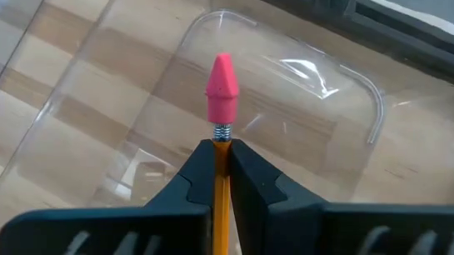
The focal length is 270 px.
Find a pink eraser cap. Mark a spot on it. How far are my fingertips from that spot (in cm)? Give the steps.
Where the fingertips would meet: pixel (224, 152), depth ≈ 10.9 cm
Pink eraser cap: pixel (222, 87), depth ≈ 9.6 cm
Ahead = object depth - fingertip depth = 9.6 - 10.9 = -1.3 cm
Right of the fingertips ≈ -0.2 cm
Down from the fingertips ≈ -2.5 cm
Straight-line distance = sqrt(ahead^2 + right^2 + down^2) = sqrt((-1.3)^2 + (-0.2)^2 + (-2.5)^2) = 2.8 cm
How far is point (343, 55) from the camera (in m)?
0.191
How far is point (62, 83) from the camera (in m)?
0.191
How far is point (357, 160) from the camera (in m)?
0.180
